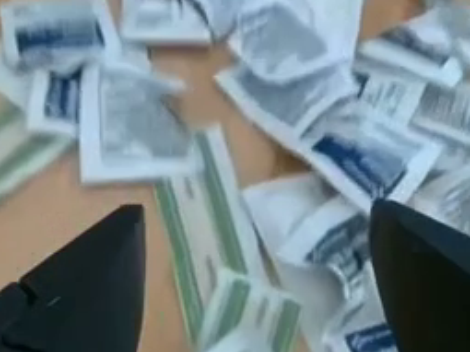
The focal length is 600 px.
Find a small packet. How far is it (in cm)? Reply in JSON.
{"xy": [59, 35], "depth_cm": 26.2}
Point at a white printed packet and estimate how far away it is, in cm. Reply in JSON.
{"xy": [163, 21], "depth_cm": 27.3}
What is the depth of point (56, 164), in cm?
23.8
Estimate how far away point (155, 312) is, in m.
0.21
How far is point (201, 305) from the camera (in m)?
0.22
